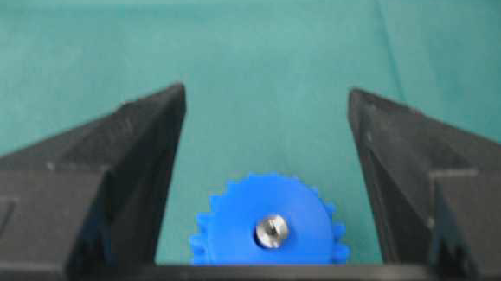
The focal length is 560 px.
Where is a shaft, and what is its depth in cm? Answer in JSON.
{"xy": [272, 230], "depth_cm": 21.4}
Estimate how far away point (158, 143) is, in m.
0.128
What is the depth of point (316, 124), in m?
0.293
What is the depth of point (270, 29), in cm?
32.7
